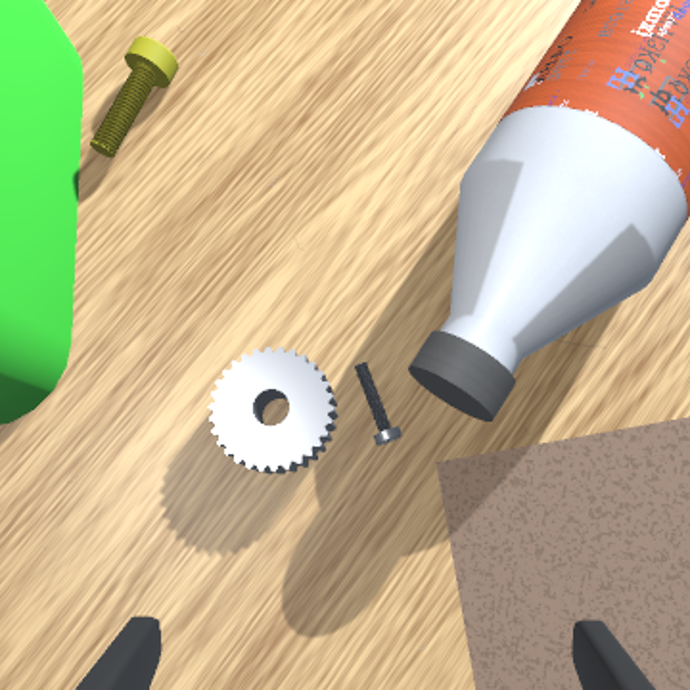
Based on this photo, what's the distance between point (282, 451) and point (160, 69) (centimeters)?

15.7

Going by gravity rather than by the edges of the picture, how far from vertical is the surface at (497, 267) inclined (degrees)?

55

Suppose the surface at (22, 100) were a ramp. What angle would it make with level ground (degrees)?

90

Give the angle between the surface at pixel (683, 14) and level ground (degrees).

2

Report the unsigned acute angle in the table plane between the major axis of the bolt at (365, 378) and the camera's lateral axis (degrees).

70

